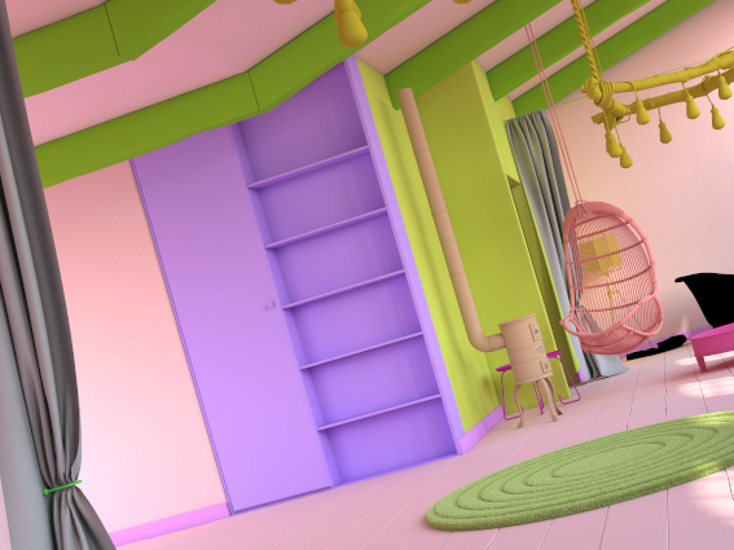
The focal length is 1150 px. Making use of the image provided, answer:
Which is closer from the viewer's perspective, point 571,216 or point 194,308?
point 194,308

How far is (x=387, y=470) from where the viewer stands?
855cm

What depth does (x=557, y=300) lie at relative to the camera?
1175cm

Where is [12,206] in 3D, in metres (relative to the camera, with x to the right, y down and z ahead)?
(-1.20, -0.23, 3.95)

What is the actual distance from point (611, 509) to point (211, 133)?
4.96 m

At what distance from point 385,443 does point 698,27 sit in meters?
7.03

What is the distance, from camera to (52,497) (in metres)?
4.04

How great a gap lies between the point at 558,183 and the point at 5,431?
848 centimetres

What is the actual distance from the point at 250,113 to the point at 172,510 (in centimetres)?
314

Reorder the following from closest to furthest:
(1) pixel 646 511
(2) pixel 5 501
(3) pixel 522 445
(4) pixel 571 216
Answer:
(2) pixel 5 501
(1) pixel 646 511
(3) pixel 522 445
(4) pixel 571 216

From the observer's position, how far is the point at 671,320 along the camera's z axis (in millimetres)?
13114

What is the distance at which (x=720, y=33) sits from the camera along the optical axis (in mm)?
12955

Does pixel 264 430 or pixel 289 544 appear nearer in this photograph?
pixel 289 544

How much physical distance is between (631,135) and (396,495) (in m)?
7.39

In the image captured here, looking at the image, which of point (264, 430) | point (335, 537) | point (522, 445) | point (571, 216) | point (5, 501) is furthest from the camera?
point (571, 216)

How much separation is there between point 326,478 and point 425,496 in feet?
6.23

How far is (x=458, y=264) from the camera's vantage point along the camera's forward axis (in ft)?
29.5

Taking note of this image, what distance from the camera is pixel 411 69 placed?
9.55 m

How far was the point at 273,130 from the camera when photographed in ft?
28.9

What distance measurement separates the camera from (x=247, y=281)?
8.60m

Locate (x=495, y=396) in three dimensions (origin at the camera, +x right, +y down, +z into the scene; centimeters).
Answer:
(115, 109, 1023)

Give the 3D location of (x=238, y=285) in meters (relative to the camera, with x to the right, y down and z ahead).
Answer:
(-0.95, 0.08, 8.61)

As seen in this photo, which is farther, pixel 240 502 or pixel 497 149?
pixel 497 149
